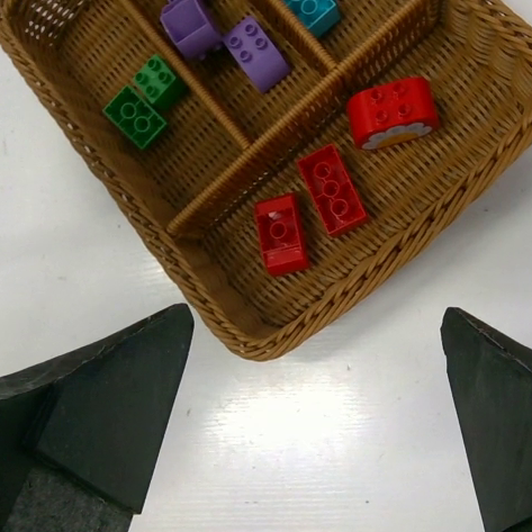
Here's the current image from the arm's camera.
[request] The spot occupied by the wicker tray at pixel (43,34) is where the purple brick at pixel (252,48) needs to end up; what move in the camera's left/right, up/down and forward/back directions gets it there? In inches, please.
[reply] left 7.8, up 1.4 and forward 1.6
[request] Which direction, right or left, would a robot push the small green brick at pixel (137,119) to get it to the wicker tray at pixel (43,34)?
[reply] left
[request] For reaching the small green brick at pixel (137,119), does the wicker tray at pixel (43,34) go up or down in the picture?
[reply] down
